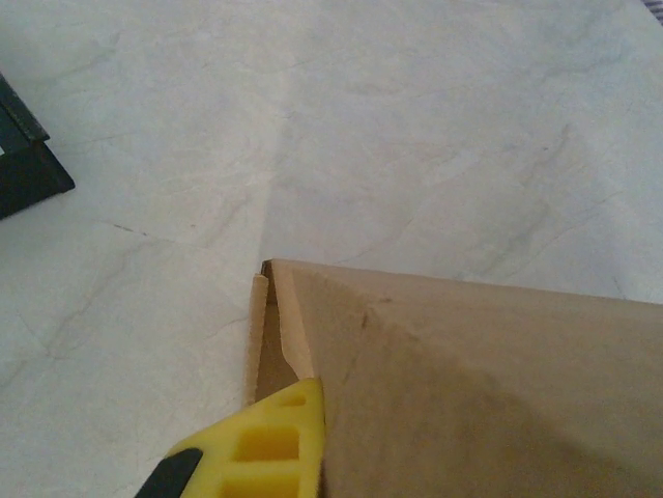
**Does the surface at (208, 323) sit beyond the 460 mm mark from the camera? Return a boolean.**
False

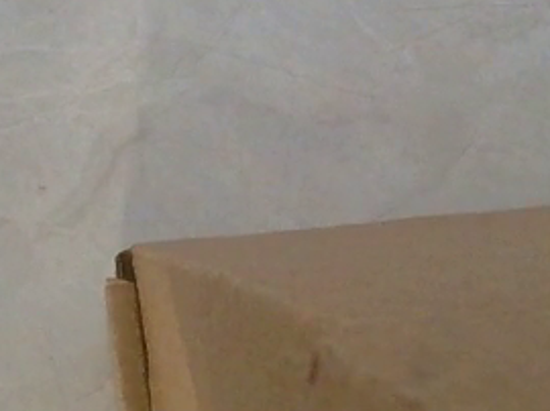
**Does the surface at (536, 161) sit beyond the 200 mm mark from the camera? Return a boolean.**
True

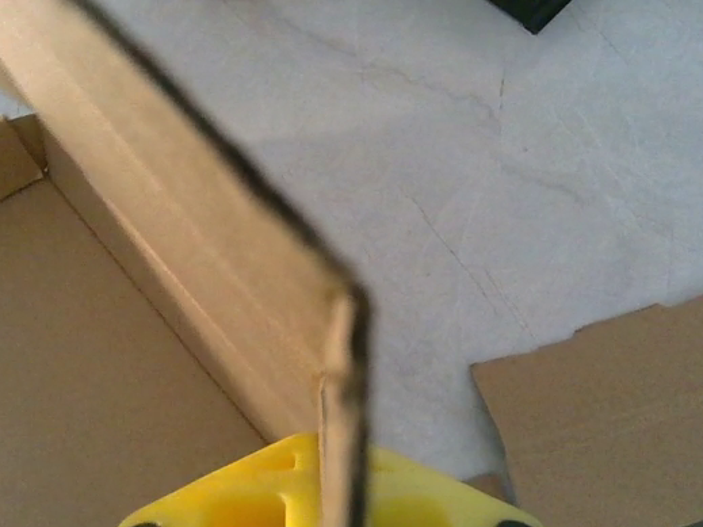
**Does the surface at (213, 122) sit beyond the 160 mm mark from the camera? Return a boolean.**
True

